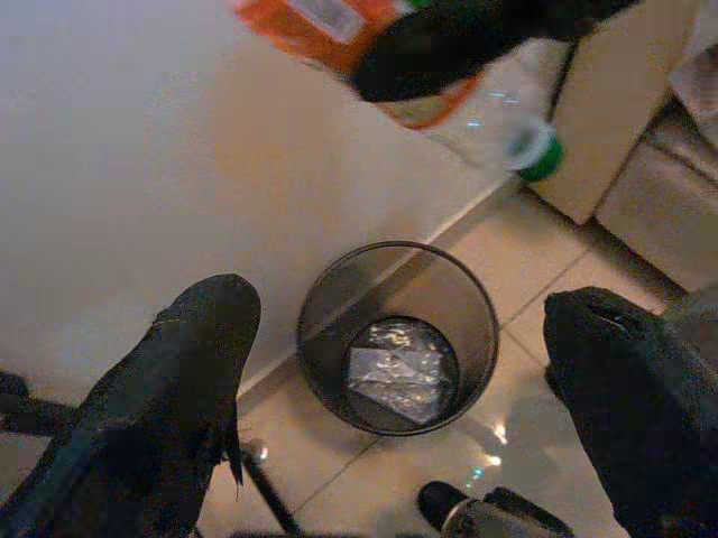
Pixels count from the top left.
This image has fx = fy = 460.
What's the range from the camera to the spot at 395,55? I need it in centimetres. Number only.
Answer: 16.3
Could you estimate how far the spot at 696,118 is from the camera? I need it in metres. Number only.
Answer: 0.592
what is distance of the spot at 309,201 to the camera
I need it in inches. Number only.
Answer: 20.5
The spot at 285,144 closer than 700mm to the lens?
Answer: Yes.
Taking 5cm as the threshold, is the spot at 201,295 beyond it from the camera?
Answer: Yes.
